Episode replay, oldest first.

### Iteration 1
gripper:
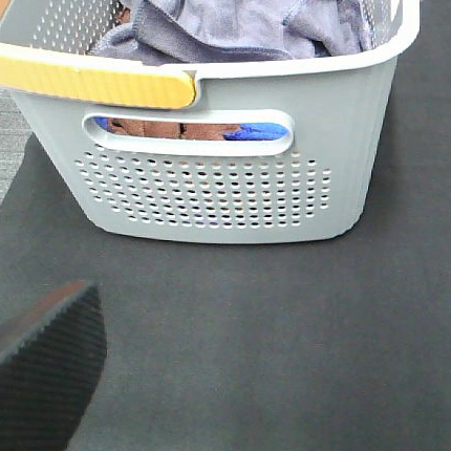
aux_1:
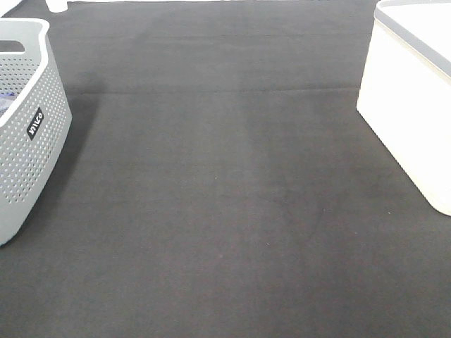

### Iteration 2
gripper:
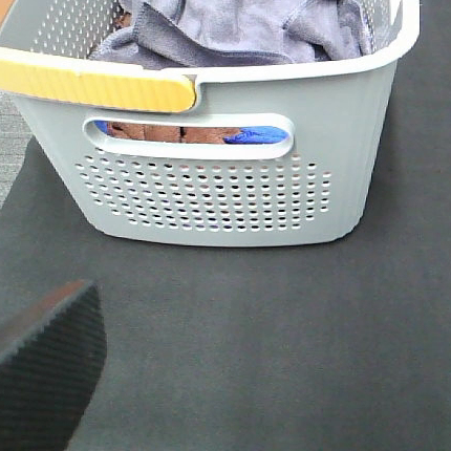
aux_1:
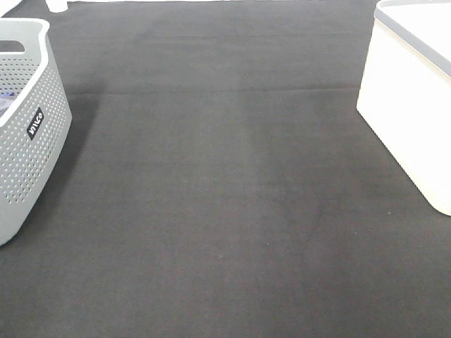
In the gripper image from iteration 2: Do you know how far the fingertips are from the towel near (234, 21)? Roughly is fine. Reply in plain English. Distance from the fingertips to the towel near (234, 21): 42 centimeters.
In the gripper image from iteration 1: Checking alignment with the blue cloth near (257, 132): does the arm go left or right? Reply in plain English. Compared with the jaws, the blue cloth near (257, 132) is off to the left.
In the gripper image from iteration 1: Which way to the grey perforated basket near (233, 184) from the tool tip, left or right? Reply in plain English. To grasp the grey perforated basket near (233, 184), the jaws have to slide left.
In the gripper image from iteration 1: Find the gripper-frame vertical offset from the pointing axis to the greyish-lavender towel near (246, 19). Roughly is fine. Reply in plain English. Aligning the fingers with the greyish-lavender towel near (246, 19), as seen in the wrist camera, takes a vertical move of 4 centimeters up.
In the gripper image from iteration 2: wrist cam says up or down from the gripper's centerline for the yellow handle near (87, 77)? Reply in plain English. To face the yellow handle near (87, 77) head-on, the arm should shift in its camera frame up.
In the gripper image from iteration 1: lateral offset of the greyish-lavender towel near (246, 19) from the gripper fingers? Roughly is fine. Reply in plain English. The sideways correction needed to align the end effector with the greyish-lavender towel near (246, 19) is 5 centimeters to the left.
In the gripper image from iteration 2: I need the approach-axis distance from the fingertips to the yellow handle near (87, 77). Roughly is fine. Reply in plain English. In the gripper's forward direction, the gap from the tips to the yellow handle near (87, 77) measures 16 centimeters.
